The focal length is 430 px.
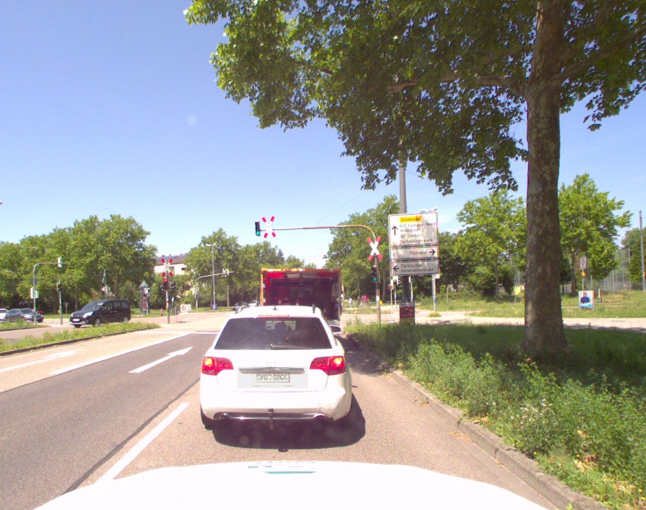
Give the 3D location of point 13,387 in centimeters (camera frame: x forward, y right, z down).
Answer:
(702, -555, 233)

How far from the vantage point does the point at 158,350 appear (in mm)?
12767

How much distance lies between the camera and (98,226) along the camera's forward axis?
67205 millimetres

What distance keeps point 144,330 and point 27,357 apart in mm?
11008

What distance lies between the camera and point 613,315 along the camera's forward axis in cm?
2230

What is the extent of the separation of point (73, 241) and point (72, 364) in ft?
244

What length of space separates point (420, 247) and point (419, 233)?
21.8 inches

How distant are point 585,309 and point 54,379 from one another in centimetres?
2626

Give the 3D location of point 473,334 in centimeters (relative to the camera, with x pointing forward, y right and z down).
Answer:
(1349, 444, 242)

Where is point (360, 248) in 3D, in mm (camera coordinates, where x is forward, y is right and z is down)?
(66130, 5127, -695)

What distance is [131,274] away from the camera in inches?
2788

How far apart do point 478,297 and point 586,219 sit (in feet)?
51.6

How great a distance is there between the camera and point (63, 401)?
6.05m

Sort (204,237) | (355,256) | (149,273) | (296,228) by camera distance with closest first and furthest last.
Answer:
(296,228) → (355,256) → (149,273) → (204,237)

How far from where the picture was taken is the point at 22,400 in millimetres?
6259

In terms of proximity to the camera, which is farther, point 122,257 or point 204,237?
point 204,237

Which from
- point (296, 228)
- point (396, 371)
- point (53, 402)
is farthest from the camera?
point (296, 228)

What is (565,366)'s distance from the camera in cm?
741

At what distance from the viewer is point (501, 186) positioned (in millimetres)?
10751

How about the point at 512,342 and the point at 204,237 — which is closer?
the point at 512,342

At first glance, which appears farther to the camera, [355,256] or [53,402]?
[355,256]

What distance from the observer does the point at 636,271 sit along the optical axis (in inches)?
2452

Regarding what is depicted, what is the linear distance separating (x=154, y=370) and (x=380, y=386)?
4834 millimetres
